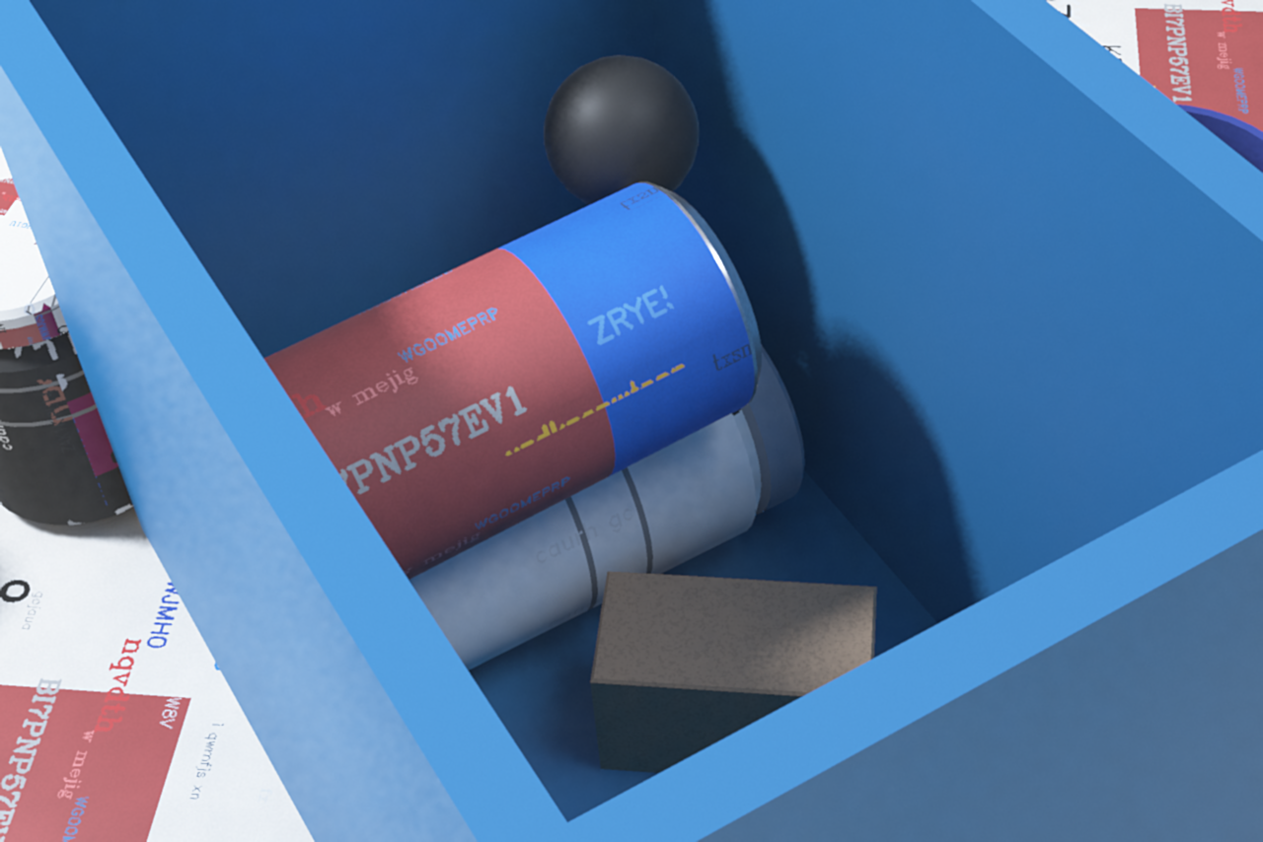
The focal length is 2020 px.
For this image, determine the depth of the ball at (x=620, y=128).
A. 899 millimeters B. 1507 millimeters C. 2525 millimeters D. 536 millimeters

D. 536 millimeters

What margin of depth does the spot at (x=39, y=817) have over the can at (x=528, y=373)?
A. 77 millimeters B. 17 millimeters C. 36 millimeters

A. 77 millimeters

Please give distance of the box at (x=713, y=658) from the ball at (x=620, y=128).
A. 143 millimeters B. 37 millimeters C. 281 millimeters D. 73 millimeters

A. 143 millimeters

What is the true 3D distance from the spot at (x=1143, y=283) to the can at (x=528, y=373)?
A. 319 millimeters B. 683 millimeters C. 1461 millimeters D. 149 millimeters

D. 149 millimeters

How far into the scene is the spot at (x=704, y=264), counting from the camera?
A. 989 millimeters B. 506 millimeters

B. 506 millimeters

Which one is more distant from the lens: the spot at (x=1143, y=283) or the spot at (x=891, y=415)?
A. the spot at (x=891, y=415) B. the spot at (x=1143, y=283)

A. the spot at (x=891, y=415)

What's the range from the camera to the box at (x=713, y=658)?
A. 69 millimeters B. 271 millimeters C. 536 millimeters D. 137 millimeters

C. 536 millimeters

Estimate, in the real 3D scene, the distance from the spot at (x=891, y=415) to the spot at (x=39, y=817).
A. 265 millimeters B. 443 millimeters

A. 265 millimeters

